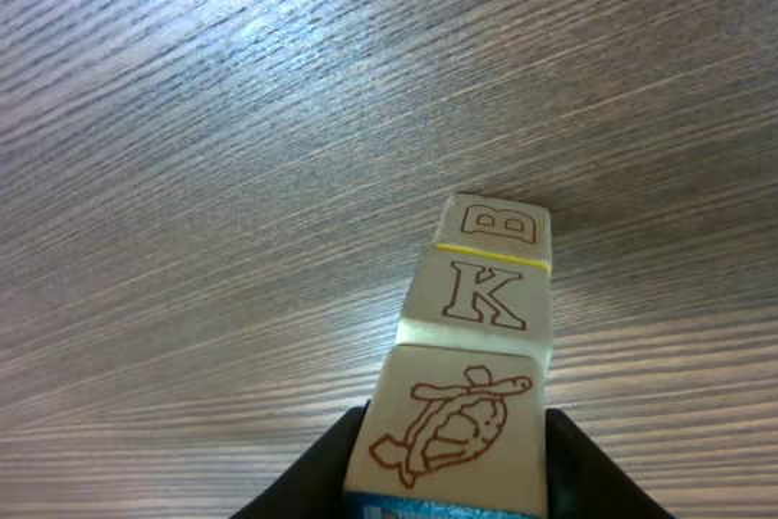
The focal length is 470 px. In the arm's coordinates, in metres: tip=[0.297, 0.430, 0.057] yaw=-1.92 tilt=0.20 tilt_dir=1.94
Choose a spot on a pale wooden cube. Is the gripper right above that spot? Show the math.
Pale wooden cube: pixel (447, 459)
Spot straight below the gripper: (488, 260)
Gap right in the picture ≈ 0.001 m
Gap up in the picture ≈ 0.014 m (as if seen from straight overhead; perspective puts the point's pixel below the landing spot)
Picture right, in the arm's axes = (cos(yaw), sin(yaw)) = (cos(-1.92), sin(-1.92)) = (-0.342, -0.940)
Picture up, in the arm's axes = (-sin(yaw), cos(yaw)) = (0.940, -0.342)
Move = gap right * picture right + gap up * picture up = 0.001 * (-0.342, -0.940) + 0.014 * (0.940, -0.342) = (0.013, -0.006) m
Target = tip + move = (0.297, 0.430) + (0.013, -0.006) = (0.310, 0.424) m
Distance to move = sqrt(0.013^2 + (-0.006)^2) = 0.014 m
Lined up (within 0.02 m)? 0.014 < 0.02, so yes
